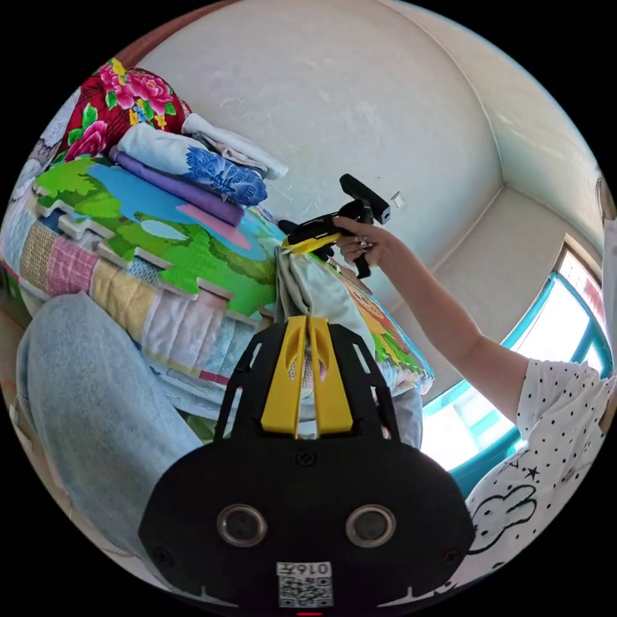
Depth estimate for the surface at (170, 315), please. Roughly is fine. 18 cm.
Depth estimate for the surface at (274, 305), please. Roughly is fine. 30 cm.
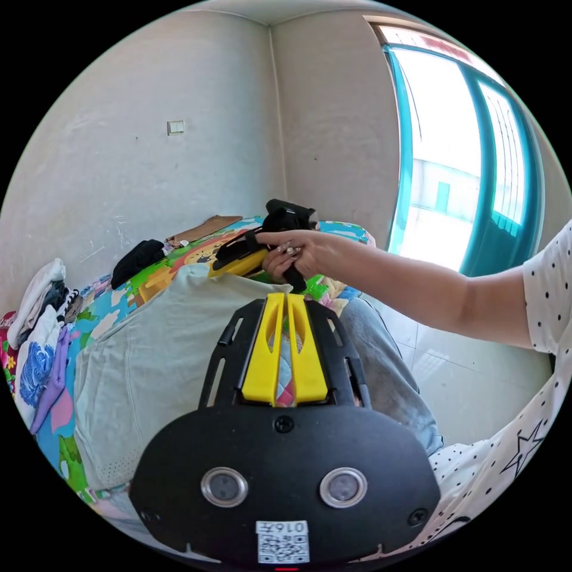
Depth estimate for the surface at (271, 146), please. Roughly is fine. 142 cm.
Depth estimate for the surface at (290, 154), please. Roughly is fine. 156 cm.
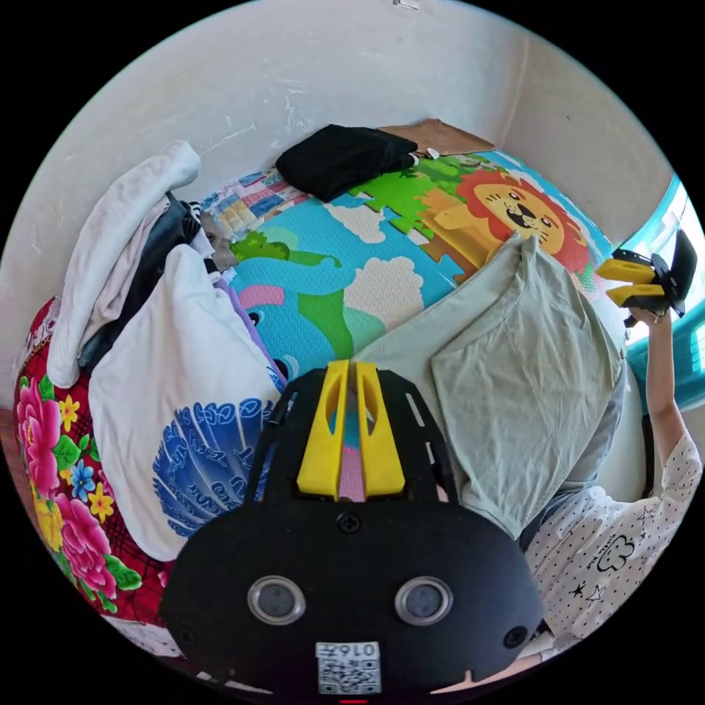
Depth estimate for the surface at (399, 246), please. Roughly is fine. 37 cm.
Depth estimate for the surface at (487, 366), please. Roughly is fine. 27 cm.
